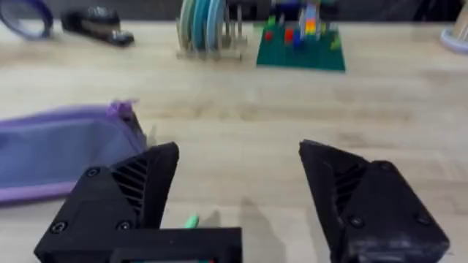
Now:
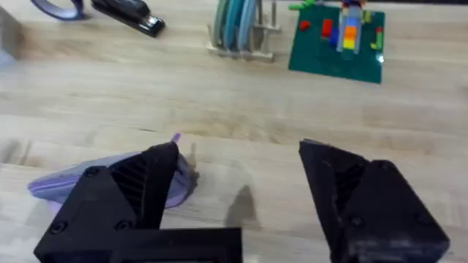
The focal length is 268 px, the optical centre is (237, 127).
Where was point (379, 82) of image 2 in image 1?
[343, 70]
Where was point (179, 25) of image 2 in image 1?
[148, 39]
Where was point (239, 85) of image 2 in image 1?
[209, 78]
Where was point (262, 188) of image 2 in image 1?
[238, 164]
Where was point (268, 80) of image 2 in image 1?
[237, 74]
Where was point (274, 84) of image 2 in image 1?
[244, 76]
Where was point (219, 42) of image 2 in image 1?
[187, 39]
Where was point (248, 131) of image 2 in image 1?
[219, 114]
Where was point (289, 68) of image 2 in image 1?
[257, 64]
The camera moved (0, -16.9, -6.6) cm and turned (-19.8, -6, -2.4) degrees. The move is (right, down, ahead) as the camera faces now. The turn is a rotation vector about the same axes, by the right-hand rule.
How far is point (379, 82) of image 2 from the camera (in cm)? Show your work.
Same point in image 1: (343, 70)
Lens distortion: small
With the camera's turn undone = (343, 70) rotated by (19.8, 6, 2.4) degrees = (402, -39)
Shift in y = -39 - 82 = -121 px
Pixels from centre = -39 - 127 = -166 px
Depth = (focal length * move down - pixels from centre * move ahead) / shift = (268 * (-16.9) - (-166) * (-6.6)) / (-121) = (-4529.2 - 1095.6) / (-121) = -5624.8 / (-121) = 46.5 cm
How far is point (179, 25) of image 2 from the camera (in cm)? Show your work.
Same point in image 1: (148, 39)
Lens distortion: small
With the camera's turn undone = (148, 39) rotated by (19.8, 6, 2.4) degrees = (170, -81)
Shift in y = -81 - 25 = -106 px
Pixels from centre = -81 - 127 = -208 px
Depth = (focal length * move down - pixels from centre * move ahead) / shift = (268 * (-16.9) - (-208) * (-6.6)) / (-106) = (-4529.2 - 1372.8) / (-106) = -5902 / (-106) = 55.7 cm
